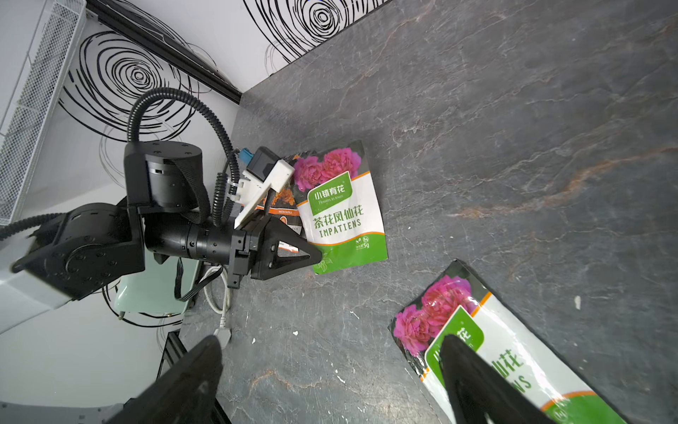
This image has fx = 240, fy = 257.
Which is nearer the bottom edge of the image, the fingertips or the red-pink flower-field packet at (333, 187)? the fingertips
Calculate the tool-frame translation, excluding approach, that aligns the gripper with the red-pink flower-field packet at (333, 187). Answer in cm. left 0.1 cm, then down 4.8 cm
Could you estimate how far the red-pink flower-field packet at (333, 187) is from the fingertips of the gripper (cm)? 29.0 cm
